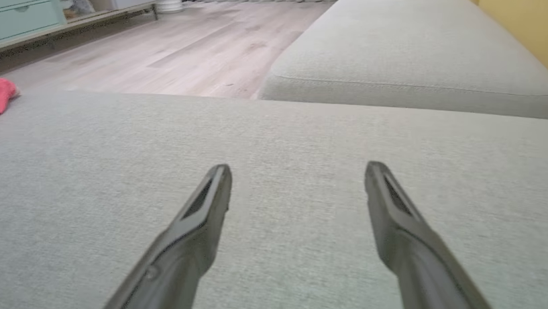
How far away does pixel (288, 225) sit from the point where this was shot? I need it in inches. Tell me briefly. In camera coordinates, pixel (288, 225) has a depth of 9.0 inches.
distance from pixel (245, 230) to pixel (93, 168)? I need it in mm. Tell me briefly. The segment joining pixel (245, 230) and pixel (93, 168) has a length of 167 millimetres.
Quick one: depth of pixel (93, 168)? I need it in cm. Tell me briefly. The camera is separated from pixel (93, 168) by 30.6 centimetres.
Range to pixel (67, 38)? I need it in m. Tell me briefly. Pixel (67, 38) sits 2.561 metres from the camera.
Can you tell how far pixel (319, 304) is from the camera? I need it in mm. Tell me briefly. From the lens, pixel (319, 304) is about 182 millimetres away.
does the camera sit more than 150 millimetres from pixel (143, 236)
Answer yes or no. Yes
